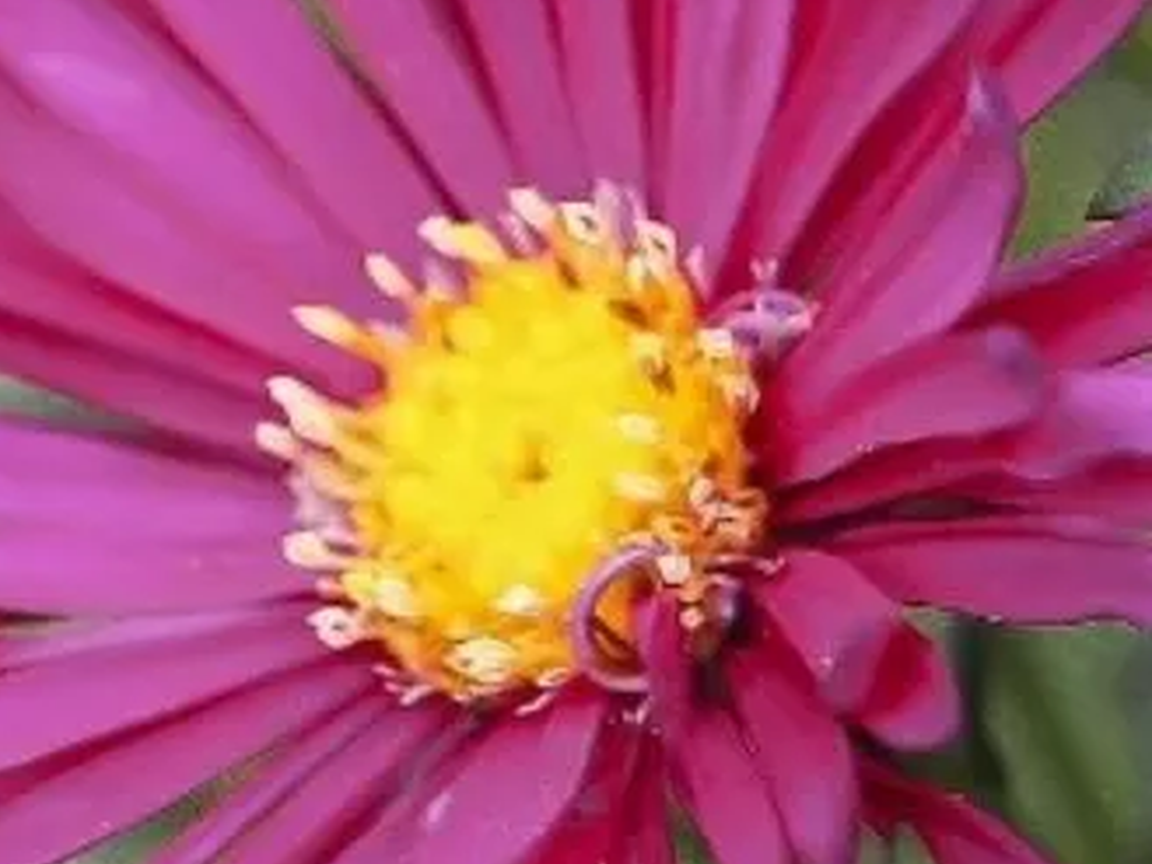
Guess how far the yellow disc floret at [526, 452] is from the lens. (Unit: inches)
4.8 inches
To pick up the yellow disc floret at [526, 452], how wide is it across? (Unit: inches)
0.4 inches
